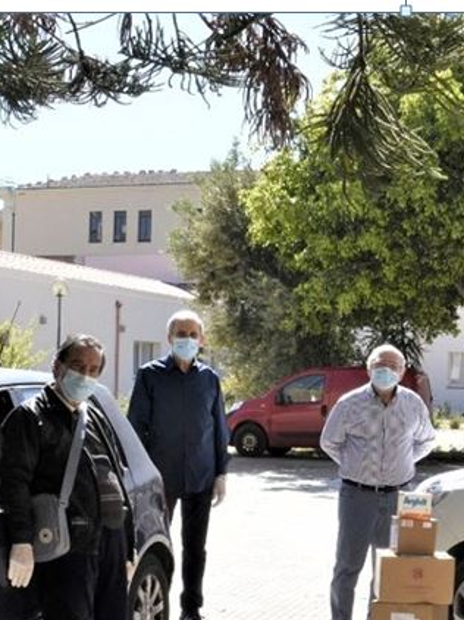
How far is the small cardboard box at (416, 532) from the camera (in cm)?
593.0
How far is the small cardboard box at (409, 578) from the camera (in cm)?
587.5
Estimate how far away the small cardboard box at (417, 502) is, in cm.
599.2
